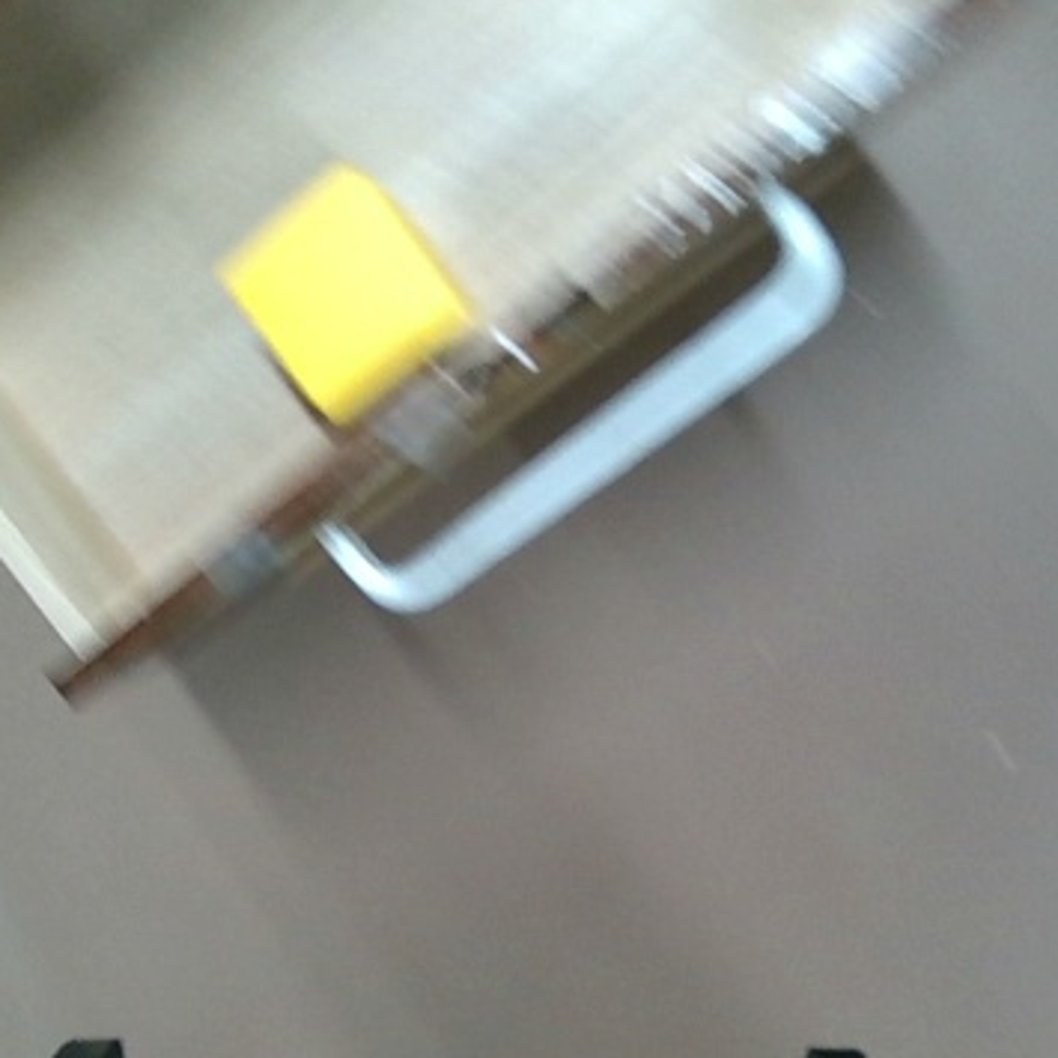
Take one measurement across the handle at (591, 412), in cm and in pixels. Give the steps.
True size ≈ 17.9 cm
Edge pixels: (363, 591), (826, 229)
Apparent size = √((826 - 363)² + (591 - 229)²) = 588 px
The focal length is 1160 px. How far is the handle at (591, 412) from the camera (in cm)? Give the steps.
Depth = focal length × true size / apparent size = 1160 × 17.9 / 588 = 35.3 cm
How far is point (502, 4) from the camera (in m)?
0.349
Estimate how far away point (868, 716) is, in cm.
48.0
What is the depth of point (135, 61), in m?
0.366
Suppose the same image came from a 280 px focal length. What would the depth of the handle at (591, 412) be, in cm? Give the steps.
Depth = focal length × true size / apparent size = 280 × 17.9 / 588 = 8.5 cm
